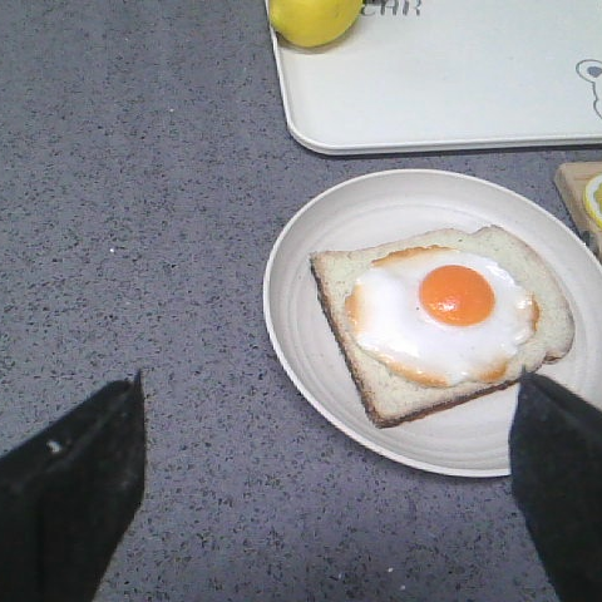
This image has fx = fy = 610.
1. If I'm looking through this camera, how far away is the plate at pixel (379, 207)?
39.5 cm
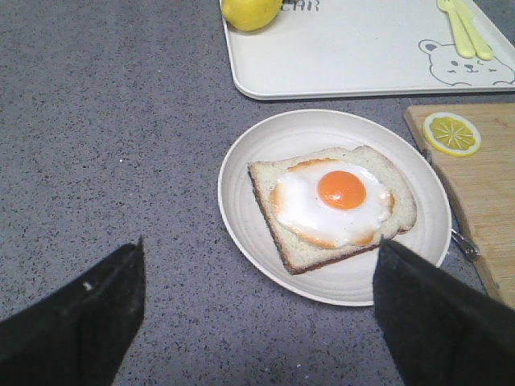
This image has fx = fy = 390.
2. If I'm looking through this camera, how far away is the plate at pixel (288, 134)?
39.6 cm
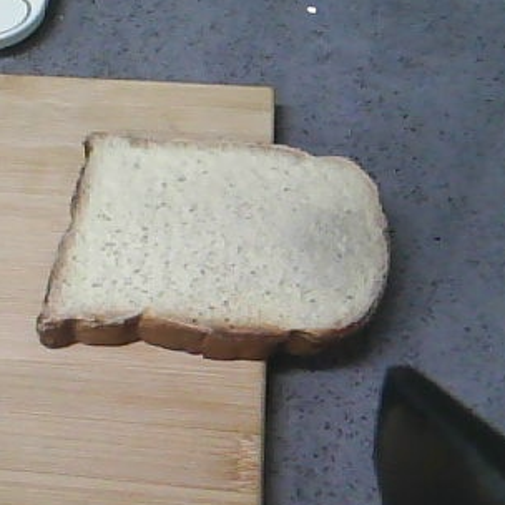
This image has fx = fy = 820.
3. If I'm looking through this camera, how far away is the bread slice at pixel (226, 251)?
34.1 cm
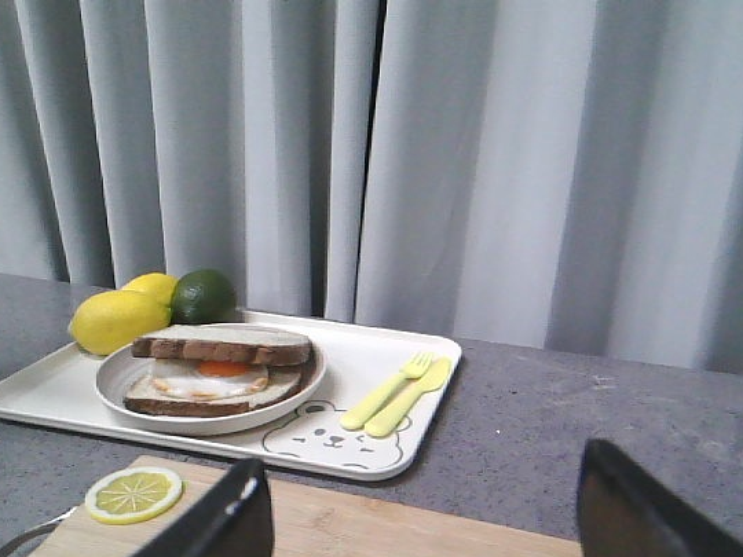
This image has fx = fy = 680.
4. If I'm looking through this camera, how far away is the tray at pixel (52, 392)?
60.9 cm
